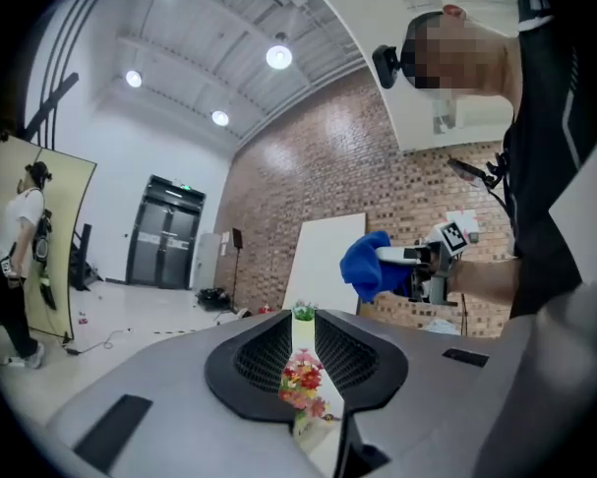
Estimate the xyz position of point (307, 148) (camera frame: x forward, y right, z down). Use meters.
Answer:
(2.550, 0.160, -1.723)

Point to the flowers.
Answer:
[302,381]

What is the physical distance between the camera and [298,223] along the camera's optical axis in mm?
2249

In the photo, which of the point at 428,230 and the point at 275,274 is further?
the point at 275,274

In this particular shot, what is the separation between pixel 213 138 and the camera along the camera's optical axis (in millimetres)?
4692

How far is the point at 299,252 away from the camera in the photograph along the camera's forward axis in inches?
76.68

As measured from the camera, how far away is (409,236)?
4.121ft

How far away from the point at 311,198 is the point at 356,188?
0.70 metres

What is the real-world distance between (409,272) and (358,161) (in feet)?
6.58

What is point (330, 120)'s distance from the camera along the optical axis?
2.33 metres

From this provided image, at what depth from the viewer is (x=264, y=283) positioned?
2456 mm

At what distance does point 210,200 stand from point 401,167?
216.21 inches

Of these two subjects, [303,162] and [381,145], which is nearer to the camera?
[381,145]

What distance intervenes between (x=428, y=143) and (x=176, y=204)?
19.851ft

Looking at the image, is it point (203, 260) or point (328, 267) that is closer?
point (328, 267)

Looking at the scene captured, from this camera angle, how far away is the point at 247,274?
9.332 feet

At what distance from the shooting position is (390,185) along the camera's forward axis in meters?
1.46

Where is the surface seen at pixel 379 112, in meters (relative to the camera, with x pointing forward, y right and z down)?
(1.696, 1.230, -1.956)
